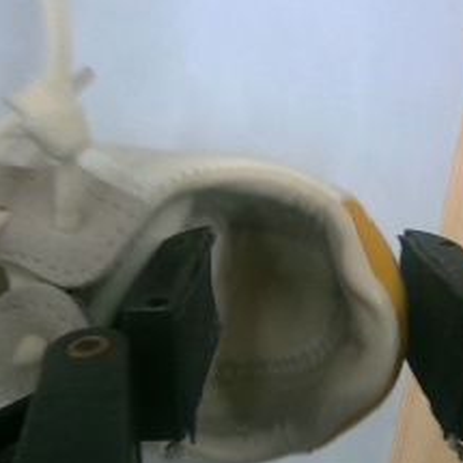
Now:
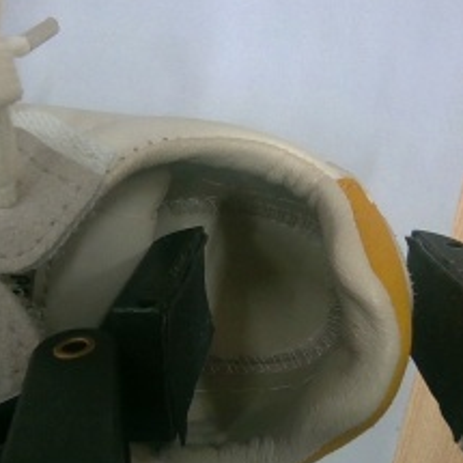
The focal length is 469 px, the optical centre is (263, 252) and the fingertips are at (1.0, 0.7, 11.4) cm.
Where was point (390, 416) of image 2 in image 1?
[388, 410]
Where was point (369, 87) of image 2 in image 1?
[358, 112]
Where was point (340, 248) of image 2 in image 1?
[347, 257]
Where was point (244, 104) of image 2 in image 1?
[247, 130]
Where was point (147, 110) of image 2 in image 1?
[162, 139]
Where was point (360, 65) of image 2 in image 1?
[350, 93]
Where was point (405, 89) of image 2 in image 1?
[391, 113]
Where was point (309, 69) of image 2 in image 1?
[304, 98]
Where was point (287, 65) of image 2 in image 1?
[285, 95]
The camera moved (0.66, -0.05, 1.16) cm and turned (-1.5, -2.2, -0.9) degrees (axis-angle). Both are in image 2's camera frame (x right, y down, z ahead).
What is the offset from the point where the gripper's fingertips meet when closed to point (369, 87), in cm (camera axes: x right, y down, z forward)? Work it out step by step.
Match in image 1: (358, 112)
Lens distortion: small
Corrected for the turn = (358, 112) rotated by (1.5, 2.2, 0.9) degrees = (380, 99)
Shift in y = 99 - 87 = 12 px
Pixels from centre = 99 - 252 = -153 px
Depth = (focal length * move down - pixels from centre * move ahead) / shift = (469 * (-0.05) - (-153) * 1.16) / 12 = (-23.45 - (-177.48)) / 12 = 154.03 / 12 = 12.8 cm
Right of the camera = (x - centre x) * depth / focal length = (369 - 263) * 12.8 / 469 = 2.9 cm
Down from the camera = (y - centre y) * depth / focal length = (87 - 252) * 12.8 / 469 = -4.5 cm
From the fingertips = (right, down, depth) - fingertips = (2.9, -4.5, 12.8) - (1.0, 0.7, 11.4) = (1.9, -5.2, 1.4) cm
Would closing now pinch that exact spot? no
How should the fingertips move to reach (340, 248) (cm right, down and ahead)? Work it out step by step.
Match in image 1: (347, 257)
Lens distortion: small
Corrected for the turn = (347, 257) rotated by (1.5, 2.2, 0.9) degrees = (366, 246)
Shift in x = 366 - 340 = 26 px
Pixels from centre = 366 - 263 = 103 px
Depth = (focal length * move right - pixels from centre * move ahead) / shift = (469 * 0.66 - 103 * 1.16) / 26 = (309.54 - 119.48) / 26 = 190.06 / 26 = 7.3 cm
Right of the camera = (x - centre x) * depth / focal length = (340 - 263) * 7.3 / 469 = 1.2 cm
Down from the camera = (y - centre y) * depth / focal length = (248 - 252) * 7.3 / 469 = -0.1 cm
From the fingertips = (right, down, depth) - fingertips = (1.2, -0.1, 7.3) - (1.0, 0.7, 11.4) = (0.2, -0.8, -4.1) cm
Would closing now pinch that exact spot? no
